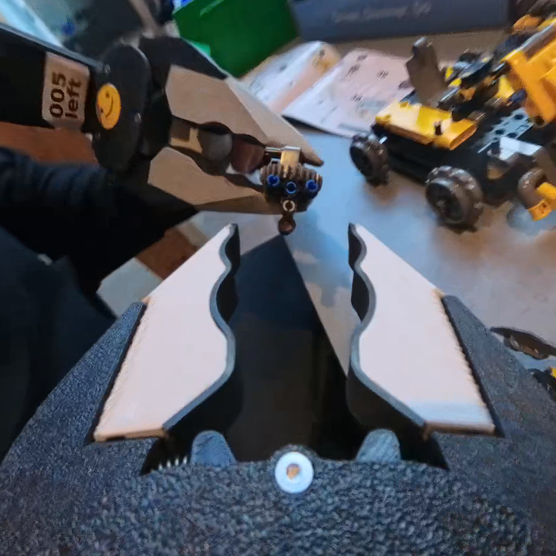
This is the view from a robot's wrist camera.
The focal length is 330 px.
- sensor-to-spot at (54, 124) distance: 19.6 centimeters.
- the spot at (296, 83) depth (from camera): 40.3 centimeters.
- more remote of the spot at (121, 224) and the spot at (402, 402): The spot at (121, 224).
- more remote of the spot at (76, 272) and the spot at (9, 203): The spot at (76, 272).
